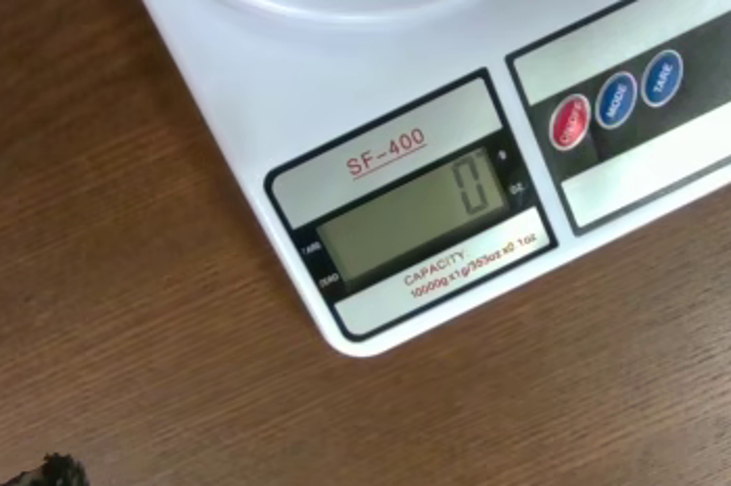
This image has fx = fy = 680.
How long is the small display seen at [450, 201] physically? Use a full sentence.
Measured end to end, the small display seen at [450, 201] is approximately 5.1 centimeters.

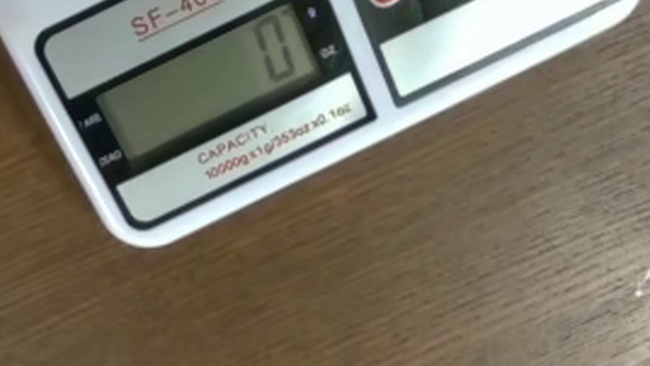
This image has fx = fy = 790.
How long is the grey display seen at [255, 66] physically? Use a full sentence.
Measured end to end, the grey display seen at [255, 66] is approximately 5.1 centimeters.

